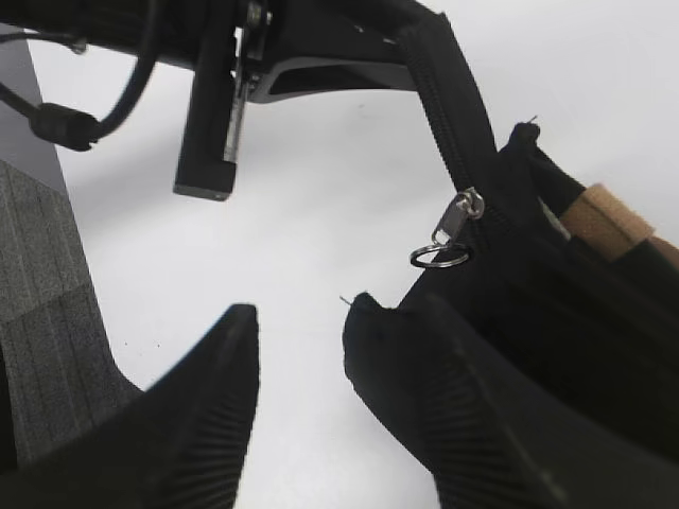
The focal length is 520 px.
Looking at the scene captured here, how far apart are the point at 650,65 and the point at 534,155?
27.3 cm

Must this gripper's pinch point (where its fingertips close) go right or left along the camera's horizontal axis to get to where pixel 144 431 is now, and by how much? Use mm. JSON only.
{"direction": "left", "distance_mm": 25}

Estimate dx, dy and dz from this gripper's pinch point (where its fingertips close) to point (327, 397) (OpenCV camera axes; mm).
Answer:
(-9, 88, 243)

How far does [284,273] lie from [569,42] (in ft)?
0.946

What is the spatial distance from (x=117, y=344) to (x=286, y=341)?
14.2cm

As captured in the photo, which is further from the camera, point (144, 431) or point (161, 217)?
point (161, 217)

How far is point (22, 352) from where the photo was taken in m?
1.301

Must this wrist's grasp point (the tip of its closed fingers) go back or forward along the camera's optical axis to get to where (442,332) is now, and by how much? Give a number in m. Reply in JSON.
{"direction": "back", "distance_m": 0.021}

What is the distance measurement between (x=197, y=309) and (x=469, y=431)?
0.357 m

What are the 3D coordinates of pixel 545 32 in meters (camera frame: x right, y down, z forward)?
(0.164, -0.163, 0.422)

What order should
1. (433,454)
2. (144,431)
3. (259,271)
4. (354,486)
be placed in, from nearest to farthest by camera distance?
(144,431)
(433,454)
(354,486)
(259,271)

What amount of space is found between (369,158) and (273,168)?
8.2 cm

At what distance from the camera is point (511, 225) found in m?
0.181

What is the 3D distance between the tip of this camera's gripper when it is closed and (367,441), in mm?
255

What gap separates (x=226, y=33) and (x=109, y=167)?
29.9 cm

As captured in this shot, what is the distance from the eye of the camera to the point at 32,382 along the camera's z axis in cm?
126.9

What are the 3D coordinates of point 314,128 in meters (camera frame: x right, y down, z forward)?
(-0.023, -0.089, 0.438)

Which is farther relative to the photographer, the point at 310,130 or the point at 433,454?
the point at 310,130

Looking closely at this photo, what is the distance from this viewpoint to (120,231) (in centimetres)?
44.8

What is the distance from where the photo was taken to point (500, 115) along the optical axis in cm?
40.9

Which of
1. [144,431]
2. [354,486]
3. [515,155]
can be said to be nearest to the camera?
[144,431]

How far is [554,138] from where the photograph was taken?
1.291ft

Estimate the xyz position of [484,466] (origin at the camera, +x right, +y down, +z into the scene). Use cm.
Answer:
(1.9, 3.2, 7.2)

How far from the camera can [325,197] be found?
1.361 ft

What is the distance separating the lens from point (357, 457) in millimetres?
347

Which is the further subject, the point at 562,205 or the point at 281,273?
the point at 281,273

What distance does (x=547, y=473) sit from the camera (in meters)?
0.060
